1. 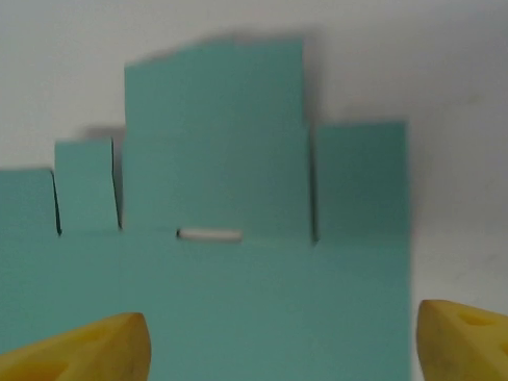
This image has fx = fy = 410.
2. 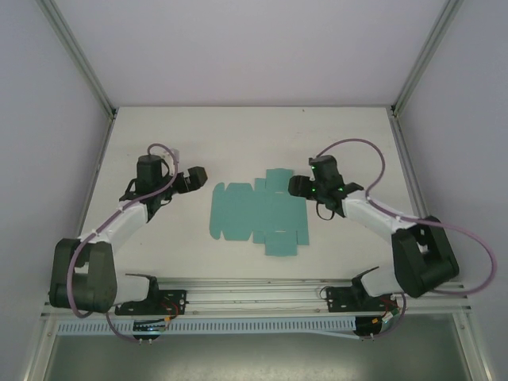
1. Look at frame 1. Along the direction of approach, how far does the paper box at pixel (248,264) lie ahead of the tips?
7.7 cm
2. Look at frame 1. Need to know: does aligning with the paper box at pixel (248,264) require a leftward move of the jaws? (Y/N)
Y
